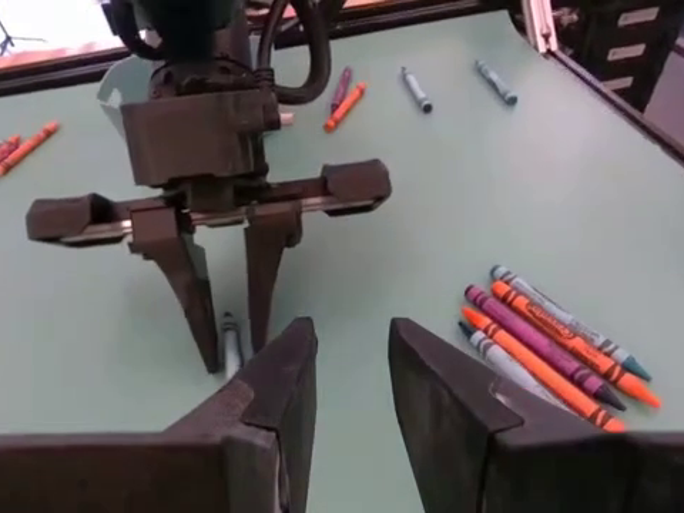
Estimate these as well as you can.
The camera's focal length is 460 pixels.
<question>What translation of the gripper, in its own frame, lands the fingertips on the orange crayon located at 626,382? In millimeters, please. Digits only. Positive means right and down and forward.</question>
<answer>140, 72, 88</answer>
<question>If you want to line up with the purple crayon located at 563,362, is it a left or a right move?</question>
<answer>right</answer>
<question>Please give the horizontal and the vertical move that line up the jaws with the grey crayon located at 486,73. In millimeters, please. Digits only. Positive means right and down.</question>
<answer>165, -76</answer>
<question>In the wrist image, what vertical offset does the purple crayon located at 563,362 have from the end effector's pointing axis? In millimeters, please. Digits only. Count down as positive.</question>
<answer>69</answer>
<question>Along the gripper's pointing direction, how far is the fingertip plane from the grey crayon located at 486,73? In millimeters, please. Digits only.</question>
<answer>397</answer>
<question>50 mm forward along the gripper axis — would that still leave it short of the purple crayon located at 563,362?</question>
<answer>Yes</answer>
